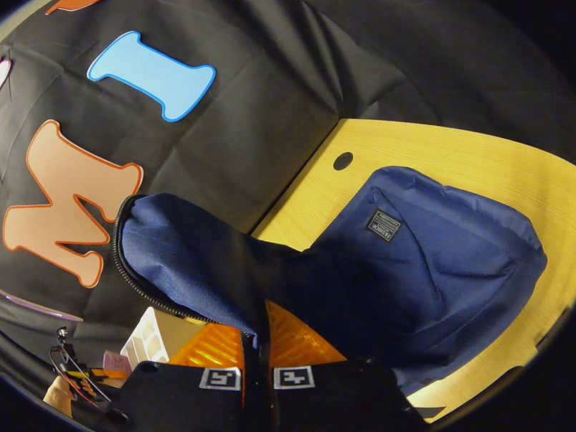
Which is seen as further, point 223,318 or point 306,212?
point 306,212

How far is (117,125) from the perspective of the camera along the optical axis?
0.236 metres

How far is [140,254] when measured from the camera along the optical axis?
90mm

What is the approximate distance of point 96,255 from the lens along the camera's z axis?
30.3cm

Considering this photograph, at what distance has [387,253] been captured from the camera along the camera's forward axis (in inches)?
8.80

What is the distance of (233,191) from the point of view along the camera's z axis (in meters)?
0.413

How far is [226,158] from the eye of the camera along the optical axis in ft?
1.216

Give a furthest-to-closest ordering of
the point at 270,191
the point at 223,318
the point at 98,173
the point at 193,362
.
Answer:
1. the point at 270,191
2. the point at 98,173
3. the point at 223,318
4. the point at 193,362

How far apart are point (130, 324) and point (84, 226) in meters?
0.383

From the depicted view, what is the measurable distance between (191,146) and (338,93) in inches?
13.52

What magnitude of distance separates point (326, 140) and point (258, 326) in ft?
1.515

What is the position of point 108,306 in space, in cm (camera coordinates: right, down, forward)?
(-45.4, 27.2, 35.9)

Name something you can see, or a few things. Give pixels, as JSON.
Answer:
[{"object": "blue schoolbag", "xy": [430, 265]}]

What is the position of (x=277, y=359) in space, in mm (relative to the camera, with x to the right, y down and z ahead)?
(-2, 75, 79)

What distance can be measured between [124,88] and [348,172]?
436 millimetres

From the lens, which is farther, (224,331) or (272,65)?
(272,65)

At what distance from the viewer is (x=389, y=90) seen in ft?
1.155

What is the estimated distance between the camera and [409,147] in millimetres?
301
